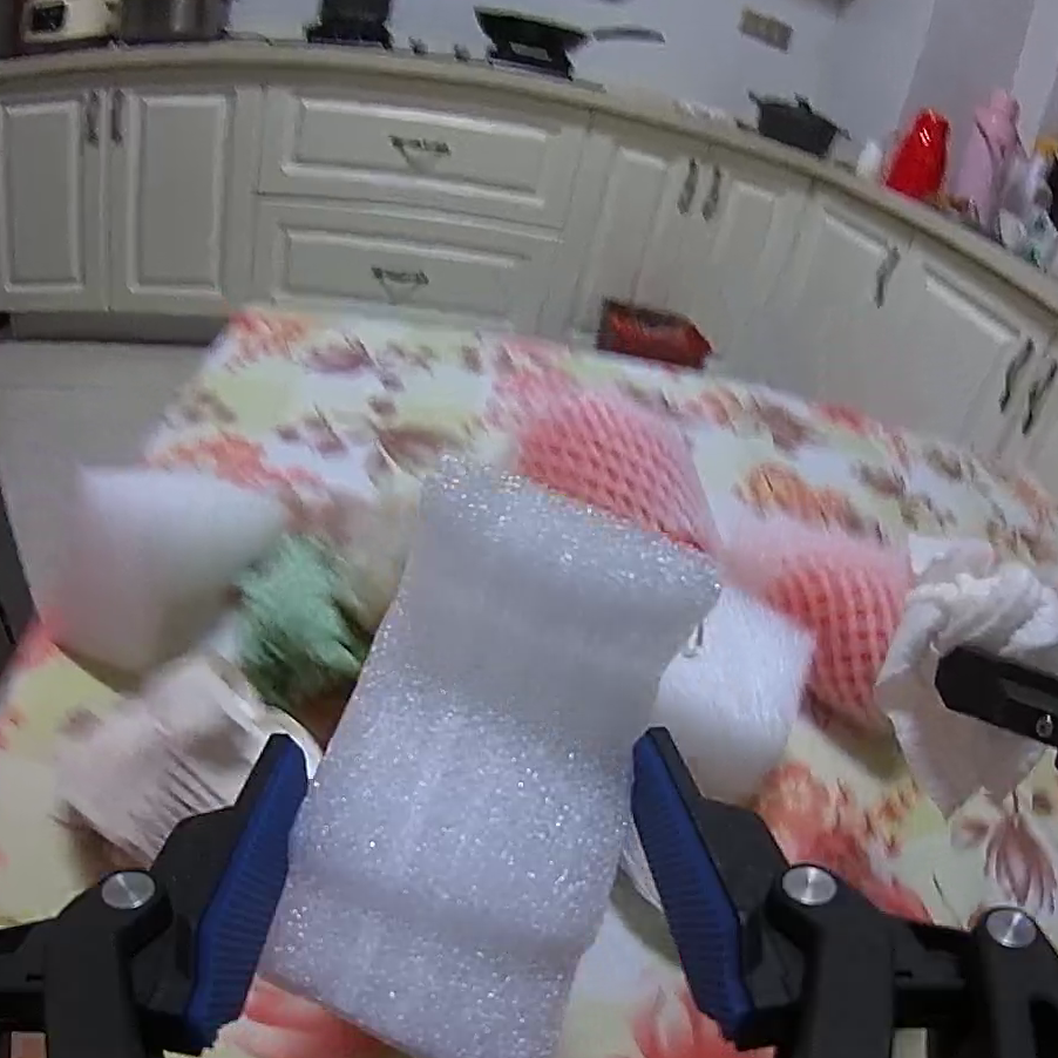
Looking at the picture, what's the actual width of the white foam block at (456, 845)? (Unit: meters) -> 0.050 m
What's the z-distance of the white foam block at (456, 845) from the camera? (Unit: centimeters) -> 10.7 cm
